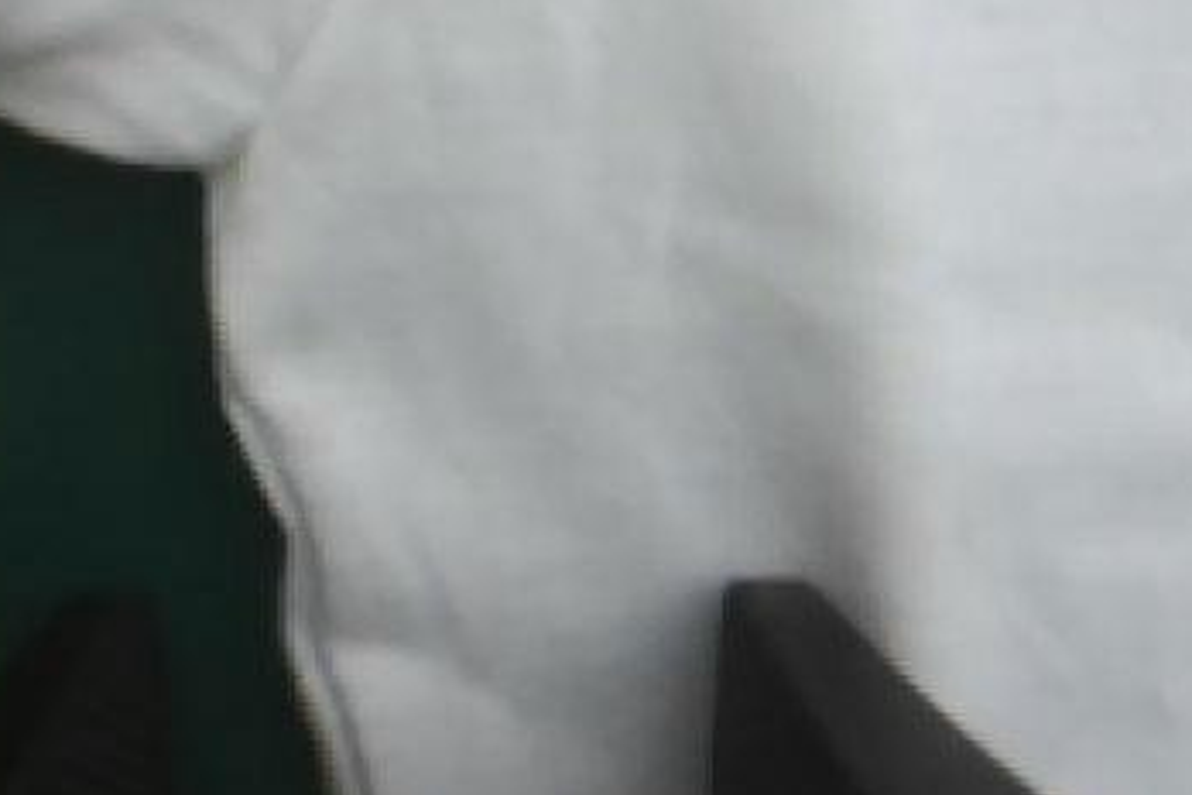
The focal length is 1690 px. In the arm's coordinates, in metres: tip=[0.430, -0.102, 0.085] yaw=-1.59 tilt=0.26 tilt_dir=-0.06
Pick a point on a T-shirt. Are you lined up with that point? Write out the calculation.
T-shirt: at (837, 53)
Going straight down, the gripper lands at: (453, 706)
Error right in the picture ≈ 0.026 m
Error up in the picture ≈ 0.046 m
Picture right, in the arm's axes = (cos(yaw), sin(yaw)) = (cos(-1.59), sin(-1.59)) = (-0.019, -1.000)
Picture up, in the arm's axes = (-sin(yaw), cos(yaw)) = (1.000, -0.019)
Move = error right * picture right + error up * picture up = 0.026 * (-0.019, -1.000) + 0.046 * (1.000, -0.019) = (0.046, -0.027) m
New position = tip + move = (0.430, -0.102) + (0.046, -0.027) = (0.476, -0.129) m
Distance to move = sqrt(0.046^2 + (-0.027)^2) = 0.053 m
Lined up (within 0.02 m)? 0.053 >= 0.02, so no
